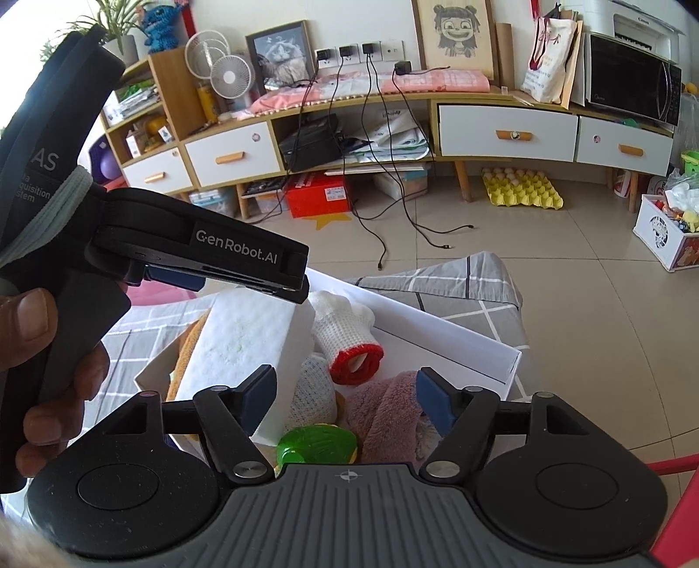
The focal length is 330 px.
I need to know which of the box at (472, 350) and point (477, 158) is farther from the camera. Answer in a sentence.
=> Point (477, 158) is the farther one.
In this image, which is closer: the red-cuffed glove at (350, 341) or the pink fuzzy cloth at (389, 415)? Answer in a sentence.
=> Pretty sure it's the pink fuzzy cloth.
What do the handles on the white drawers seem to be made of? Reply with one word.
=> Wood
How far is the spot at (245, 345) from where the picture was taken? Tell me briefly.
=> Around 19.0 centimetres.
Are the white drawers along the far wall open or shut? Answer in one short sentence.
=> The white drawers are shut.
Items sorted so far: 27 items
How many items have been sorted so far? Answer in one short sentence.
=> So far, 27 items have been sorted.
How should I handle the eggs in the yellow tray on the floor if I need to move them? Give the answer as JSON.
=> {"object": "tray of eggs", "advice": "Lift the tray with support from below, keep it level and set it down gently."}
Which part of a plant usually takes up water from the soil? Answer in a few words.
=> The roots
